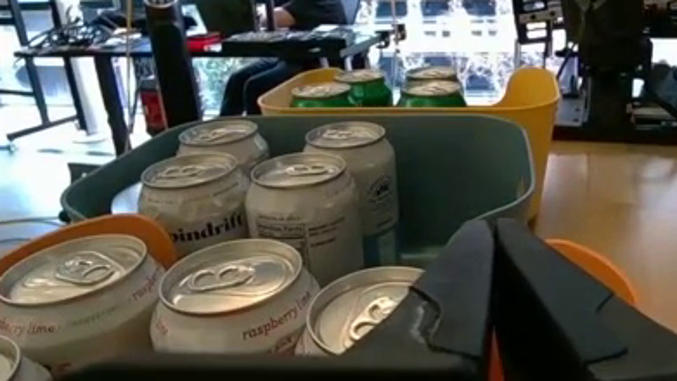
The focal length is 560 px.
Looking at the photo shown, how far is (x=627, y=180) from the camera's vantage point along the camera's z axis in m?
0.570

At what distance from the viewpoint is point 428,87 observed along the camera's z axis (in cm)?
50.6

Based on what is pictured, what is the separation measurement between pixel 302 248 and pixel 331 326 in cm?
12.0

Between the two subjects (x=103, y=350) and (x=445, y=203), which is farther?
(x=445, y=203)

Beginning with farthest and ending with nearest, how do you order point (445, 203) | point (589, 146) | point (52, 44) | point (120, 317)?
point (52, 44)
point (589, 146)
point (445, 203)
point (120, 317)

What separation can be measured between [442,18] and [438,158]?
309.3cm

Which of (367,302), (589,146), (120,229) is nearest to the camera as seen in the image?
(367,302)

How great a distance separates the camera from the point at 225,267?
0.805ft

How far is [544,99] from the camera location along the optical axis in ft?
1.770

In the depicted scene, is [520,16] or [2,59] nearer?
[520,16]

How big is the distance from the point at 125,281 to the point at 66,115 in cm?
460.8

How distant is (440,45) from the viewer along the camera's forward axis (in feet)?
11.076

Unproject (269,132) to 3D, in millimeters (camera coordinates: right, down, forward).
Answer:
(-56, -49, 482)

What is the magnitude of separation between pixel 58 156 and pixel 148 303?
13.689ft

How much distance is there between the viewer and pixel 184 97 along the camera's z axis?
7.591 feet

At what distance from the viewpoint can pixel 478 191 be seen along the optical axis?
0.441 m

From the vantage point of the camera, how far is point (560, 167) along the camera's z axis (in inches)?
24.63

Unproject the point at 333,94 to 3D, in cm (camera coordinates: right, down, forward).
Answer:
(-0.3, -8.8, 51.2)

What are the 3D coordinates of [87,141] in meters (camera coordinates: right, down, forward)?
(-1.721, -0.354, 4.178)

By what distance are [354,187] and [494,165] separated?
5.58 inches

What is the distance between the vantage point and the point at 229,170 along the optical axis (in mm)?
349

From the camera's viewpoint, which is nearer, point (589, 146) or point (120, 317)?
point (120, 317)

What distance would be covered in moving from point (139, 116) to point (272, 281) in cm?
377.7
